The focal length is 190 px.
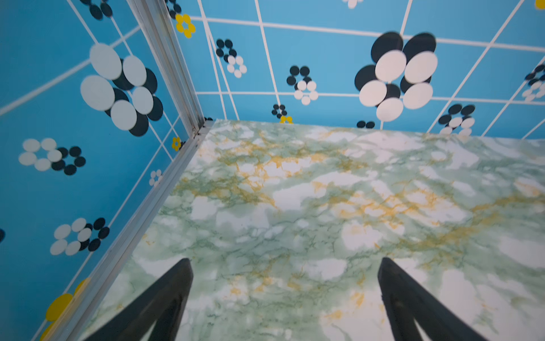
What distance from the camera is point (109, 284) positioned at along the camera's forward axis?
0.802ft

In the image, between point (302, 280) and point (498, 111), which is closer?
point (302, 280)

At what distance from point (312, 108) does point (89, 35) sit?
15.64 inches

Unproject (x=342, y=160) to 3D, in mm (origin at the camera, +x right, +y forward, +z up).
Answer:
(120, 376, 0)

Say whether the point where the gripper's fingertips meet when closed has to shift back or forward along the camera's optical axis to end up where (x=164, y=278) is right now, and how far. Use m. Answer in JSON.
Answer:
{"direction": "back", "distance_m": 0.019}

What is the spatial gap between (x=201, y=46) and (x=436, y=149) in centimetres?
52.9

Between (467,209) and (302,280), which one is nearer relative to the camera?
(302,280)

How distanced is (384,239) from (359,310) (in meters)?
0.10

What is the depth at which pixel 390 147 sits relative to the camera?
1.307 ft

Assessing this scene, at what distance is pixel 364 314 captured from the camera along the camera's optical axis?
21.7 cm

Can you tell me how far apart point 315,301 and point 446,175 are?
31.2 centimetres

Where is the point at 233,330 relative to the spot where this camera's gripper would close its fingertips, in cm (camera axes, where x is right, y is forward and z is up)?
(-5.4, 11.5, -12.5)

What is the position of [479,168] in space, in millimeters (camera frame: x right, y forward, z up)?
(370, 356, -14)

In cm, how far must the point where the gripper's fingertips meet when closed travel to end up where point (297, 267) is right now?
17.7

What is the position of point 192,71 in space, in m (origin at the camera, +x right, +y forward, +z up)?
(-0.208, 0.443, 0.194)

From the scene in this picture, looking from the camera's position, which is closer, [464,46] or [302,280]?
[302,280]

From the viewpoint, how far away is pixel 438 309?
0.07 meters

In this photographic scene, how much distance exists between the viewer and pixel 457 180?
13.30 inches

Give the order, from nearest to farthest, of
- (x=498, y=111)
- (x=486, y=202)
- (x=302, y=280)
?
(x=302, y=280) → (x=486, y=202) → (x=498, y=111)

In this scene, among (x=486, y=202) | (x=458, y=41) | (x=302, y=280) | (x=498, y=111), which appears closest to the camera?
(x=302, y=280)

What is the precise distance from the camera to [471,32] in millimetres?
331

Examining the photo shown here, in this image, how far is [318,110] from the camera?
0.46m

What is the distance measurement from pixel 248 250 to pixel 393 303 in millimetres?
215

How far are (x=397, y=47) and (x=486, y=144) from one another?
0.27 meters

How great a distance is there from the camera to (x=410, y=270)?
0.24 metres

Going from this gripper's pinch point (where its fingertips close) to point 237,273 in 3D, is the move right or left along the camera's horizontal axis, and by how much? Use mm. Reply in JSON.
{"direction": "left", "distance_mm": 58}

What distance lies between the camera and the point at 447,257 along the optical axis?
254 millimetres
